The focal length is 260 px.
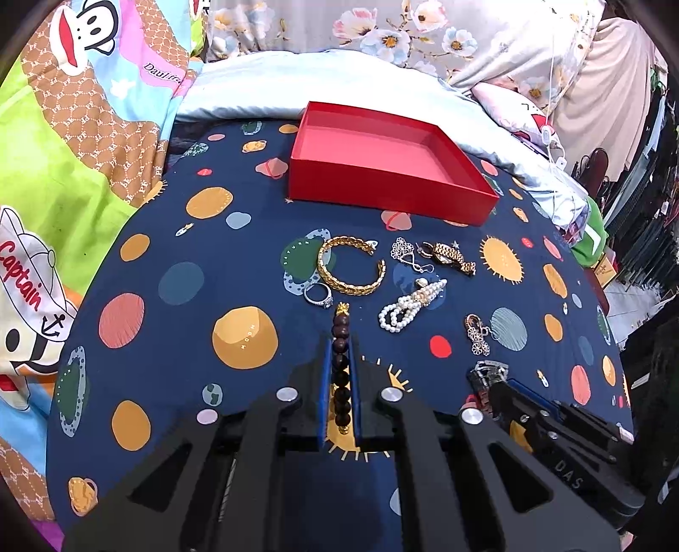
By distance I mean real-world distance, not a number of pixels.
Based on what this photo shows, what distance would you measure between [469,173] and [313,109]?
27.6 cm

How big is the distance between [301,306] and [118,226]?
279 millimetres

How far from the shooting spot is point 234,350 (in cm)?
16.0

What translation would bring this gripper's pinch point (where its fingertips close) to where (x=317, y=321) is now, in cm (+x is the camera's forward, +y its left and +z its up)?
(5.6, 1.5, 0.2)

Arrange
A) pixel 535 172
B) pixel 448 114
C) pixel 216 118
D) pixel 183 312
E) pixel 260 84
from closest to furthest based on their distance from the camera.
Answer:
1. pixel 183 312
2. pixel 216 118
3. pixel 260 84
4. pixel 535 172
5. pixel 448 114

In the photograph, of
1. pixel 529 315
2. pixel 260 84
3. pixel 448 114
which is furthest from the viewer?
pixel 448 114

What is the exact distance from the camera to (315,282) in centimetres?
20.7

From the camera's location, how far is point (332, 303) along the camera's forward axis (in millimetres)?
198

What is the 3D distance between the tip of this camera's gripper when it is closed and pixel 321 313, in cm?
6.2

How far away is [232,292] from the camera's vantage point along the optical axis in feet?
0.614

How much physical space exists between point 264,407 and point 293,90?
0.584 metres

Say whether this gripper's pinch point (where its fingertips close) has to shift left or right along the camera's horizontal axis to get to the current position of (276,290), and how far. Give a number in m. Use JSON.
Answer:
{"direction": "left", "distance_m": 0.048}

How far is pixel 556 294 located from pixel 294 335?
0.327 metres

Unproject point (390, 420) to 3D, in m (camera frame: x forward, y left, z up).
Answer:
(0.067, -0.015, -0.042)

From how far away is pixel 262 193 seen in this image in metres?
0.266

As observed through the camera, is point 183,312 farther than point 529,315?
No

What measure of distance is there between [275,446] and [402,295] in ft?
0.584

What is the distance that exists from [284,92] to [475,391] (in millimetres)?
574

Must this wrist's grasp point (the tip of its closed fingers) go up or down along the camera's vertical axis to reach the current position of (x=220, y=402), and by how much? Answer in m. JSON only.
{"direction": "down", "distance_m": 0.044}

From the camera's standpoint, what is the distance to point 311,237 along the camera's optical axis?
235mm

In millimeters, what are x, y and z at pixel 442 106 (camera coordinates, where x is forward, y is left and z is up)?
(670, -334, 549)

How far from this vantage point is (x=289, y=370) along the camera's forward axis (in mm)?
160

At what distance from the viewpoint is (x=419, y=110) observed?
530 mm

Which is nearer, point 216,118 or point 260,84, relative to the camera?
point 216,118

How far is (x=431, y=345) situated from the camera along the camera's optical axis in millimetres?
189

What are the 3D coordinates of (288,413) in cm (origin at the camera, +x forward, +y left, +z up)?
(6.7, 1.5, -4.0)

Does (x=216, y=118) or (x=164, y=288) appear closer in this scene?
(x=164, y=288)
